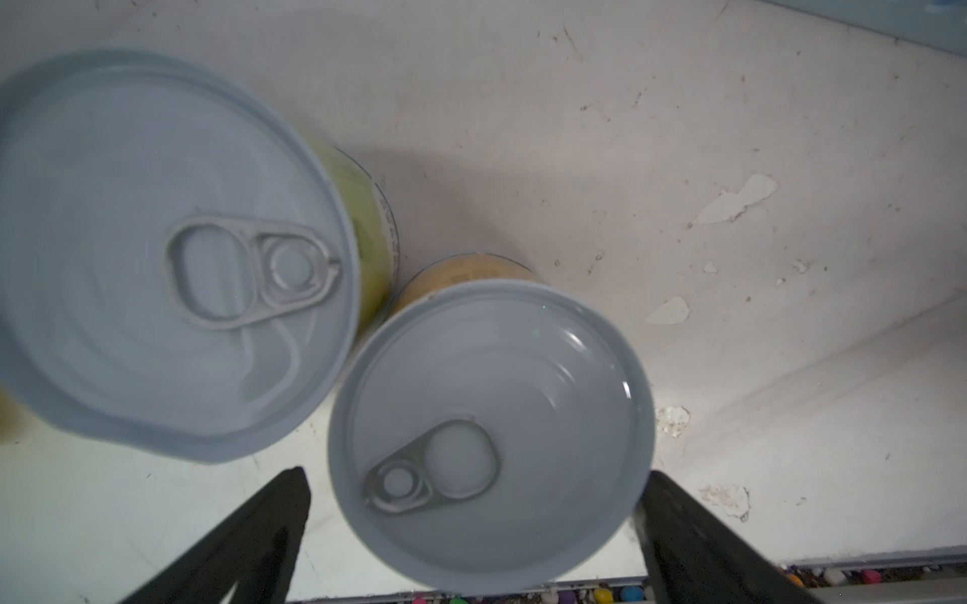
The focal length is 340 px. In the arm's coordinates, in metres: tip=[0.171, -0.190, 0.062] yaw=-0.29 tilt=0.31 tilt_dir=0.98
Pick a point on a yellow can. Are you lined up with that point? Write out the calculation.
Yellow can: at (202, 373)
Spot straight below the gripper: (475, 489)
Gap right in the image ≈ -0.059 m
Gap up in the image ≈ 0.040 m
Image right, in the arm's axes = (cos(yaw), sin(yaw)) = (cos(-0.29), sin(-0.29)) = (0.958, -0.286)
Image up, in the arm's axes = (-sin(yaw), cos(yaw)) = (0.286, 0.958)
Move = gap right * image right + gap up * image up = -0.059 * (0.958, -0.286) + 0.040 * (0.286, 0.958) = (-0.045, 0.055) m
Goal = tip + move = (0.171, -0.190) + (-0.045, 0.055) = (0.126, -0.135) m
Length of the move = sqrt((-0.045)^2 + 0.055^2) = 0.071 m
Lined up (within 0.02 m)? 0.071 >= 0.02, so no
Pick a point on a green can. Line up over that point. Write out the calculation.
Green can: at (172, 250)
Spot straight below the gripper: (475, 489)
Gap right in the image ≈ -0.061 m
Gap up in the image ≈ 0.063 m
Image right, in the arm's axes = (cos(yaw), sin(yaw)) = (cos(-0.29), sin(-0.29)) = (0.958, -0.286)
Image up, in the arm's axes = (-sin(yaw), cos(yaw)) = (0.286, 0.958)
Move = gap right * image right + gap up * image up = -0.061 * (0.958, -0.286) + 0.063 * (0.286, 0.958) = (-0.040, 0.078) m
Goal = tip + move = (0.171, -0.190) + (-0.040, 0.078) = (0.131, -0.112) m
Length of the move = sqrt((-0.040)^2 + 0.078^2) = 0.088 m
Lined up before the move (within 0.02 m)? 0.088 >= 0.02, so no
